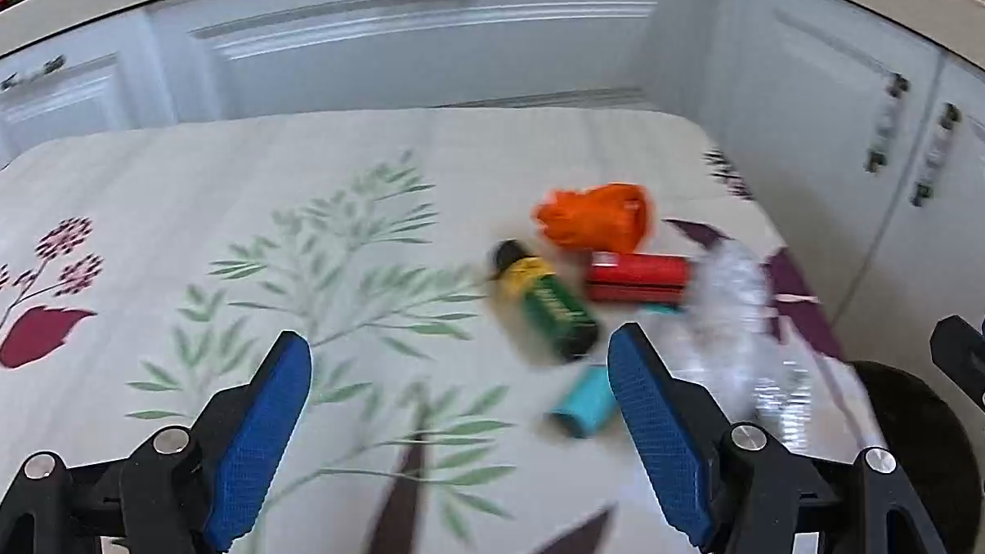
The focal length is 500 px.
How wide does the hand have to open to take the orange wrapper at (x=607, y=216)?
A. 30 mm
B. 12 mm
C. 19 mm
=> A
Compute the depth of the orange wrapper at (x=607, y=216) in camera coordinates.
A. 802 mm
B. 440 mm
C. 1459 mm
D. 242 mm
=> D
